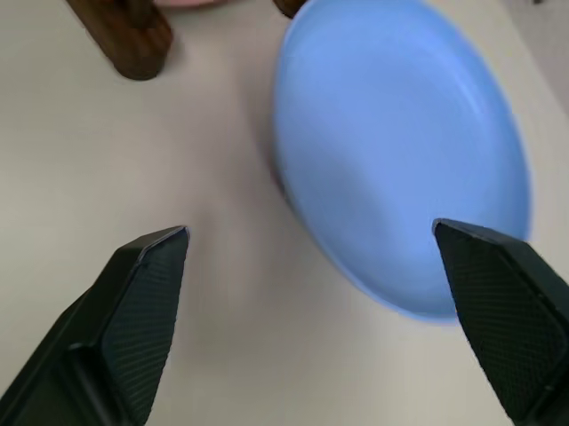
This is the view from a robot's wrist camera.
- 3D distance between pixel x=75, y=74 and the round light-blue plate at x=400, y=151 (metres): 0.17
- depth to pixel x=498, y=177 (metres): 0.24
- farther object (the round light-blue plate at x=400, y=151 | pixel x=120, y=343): round light-blue plate at x=400, y=151
